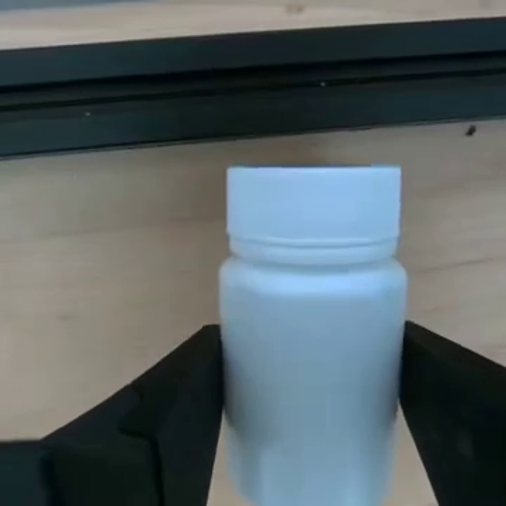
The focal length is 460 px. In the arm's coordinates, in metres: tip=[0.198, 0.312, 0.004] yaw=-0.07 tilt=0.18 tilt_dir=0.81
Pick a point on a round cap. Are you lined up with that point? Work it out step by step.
Round cap: at (297, 205)
Where the gripper would land: (304, 337)
Gap right in the picture: about -0.006 m
Gap up in the picture: about 0.034 m
Picture right, in the arm's axes = (cos(yaw), sin(yaw)) = (cos(-0.07), sin(-0.07)) = (0.998, -0.070)
Picture up, in the arm's axes = (-sin(yaw), cos(yaw)) = (0.070, 0.998)
Move = gap right * picture right + gap up * picture up = -0.006 * (0.998, -0.070) + 0.034 * (0.070, 0.998) = (-0.004, 0.034) m
New position = tip + move = (0.198, 0.312) + (-0.004, 0.034) = (0.194, 0.346) m
Distance to move = sqrt((-0.004)^2 + 0.034^2) = 0.034 m
Lined up (within 0.02 m)? 0.034 >= 0.02, so no
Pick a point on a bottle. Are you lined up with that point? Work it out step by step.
Bottle: at (312, 276)
Where the gripper would land: (304, 337)
Gap right in the picture: about -0.003 m
Gap up in the picture: about 0.021 m
Picture right, in the arm's axes = (cos(yaw), sin(yaw)) = (cos(-0.07), sin(-0.07)) = (0.998, -0.070)
Picture up, in the arm's axes = (-sin(yaw), cos(yaw)) = (0.070, 0.998)
Move = gap right * picture right + gap up * picture up = -0.003 * (0.998, -0.070) + 0.021 * (0.070, 0.998) = (-0.002, 0.021) m
New position = tip + move = (0.198, 0.312) + (-0.002, 0.021) = (0.196, 0.333) m
Distance to move = sqrt((-0.002)^2 + 0.021^2) = 0.021 m
Lined up (within 0.02 m)? 0.021 >= 0.02, so no
